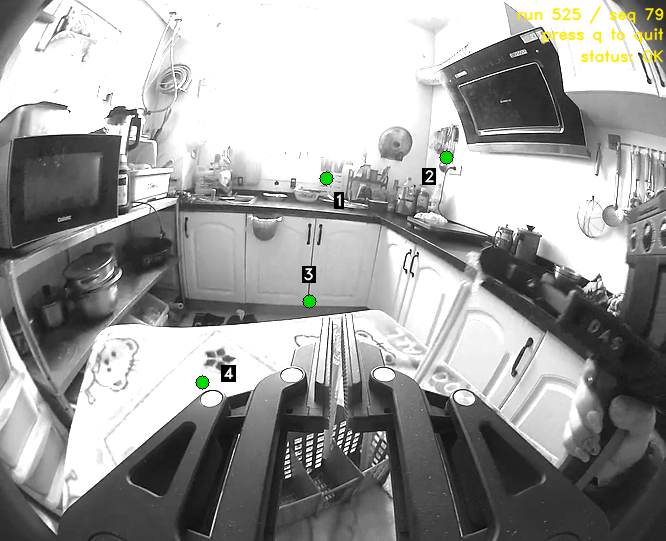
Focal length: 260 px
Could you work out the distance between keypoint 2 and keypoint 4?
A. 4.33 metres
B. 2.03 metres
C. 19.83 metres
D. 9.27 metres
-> B
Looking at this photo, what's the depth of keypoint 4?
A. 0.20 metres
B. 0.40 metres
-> B
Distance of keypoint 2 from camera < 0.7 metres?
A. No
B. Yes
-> A
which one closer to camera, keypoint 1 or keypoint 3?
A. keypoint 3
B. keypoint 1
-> A
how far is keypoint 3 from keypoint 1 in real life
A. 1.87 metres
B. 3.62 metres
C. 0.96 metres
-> C
